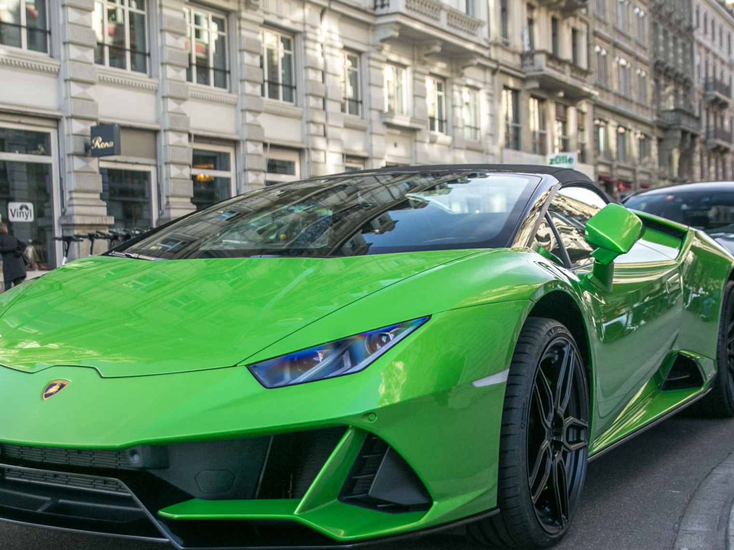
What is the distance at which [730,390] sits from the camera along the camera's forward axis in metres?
5.23

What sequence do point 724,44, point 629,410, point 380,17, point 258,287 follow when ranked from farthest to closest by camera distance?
point 724,44 → point 380,17 → point 629,410 → point 258,287

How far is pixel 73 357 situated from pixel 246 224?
1304 millimetres

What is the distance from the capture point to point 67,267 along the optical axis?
366cm

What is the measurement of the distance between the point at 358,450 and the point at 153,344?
654mm

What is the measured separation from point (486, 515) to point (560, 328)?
0.72 m

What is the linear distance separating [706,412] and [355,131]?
20.2 meters

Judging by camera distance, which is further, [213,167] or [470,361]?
[213,167]

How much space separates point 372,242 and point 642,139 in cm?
4826

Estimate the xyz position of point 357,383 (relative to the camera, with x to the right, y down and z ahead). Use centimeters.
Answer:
(-2, 26, 241)

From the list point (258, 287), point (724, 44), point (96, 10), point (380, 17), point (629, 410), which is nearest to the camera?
point (258, 287)

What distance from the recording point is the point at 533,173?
3984 millimetres

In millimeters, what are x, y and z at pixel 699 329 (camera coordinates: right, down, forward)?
(1607, 264, 4773)

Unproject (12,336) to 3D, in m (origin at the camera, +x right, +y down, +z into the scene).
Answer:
(-1.04, 0.18, 2.93)

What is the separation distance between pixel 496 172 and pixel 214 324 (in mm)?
1674

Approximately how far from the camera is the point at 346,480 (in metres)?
2.39

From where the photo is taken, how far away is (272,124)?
2207 cm

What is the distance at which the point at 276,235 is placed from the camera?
11.9 ft

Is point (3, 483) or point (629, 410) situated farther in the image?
point (629, 410)

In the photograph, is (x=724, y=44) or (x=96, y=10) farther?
(x=724, y=44)

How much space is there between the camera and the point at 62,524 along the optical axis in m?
2.41

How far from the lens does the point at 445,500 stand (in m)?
2.54

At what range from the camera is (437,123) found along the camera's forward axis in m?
29.0
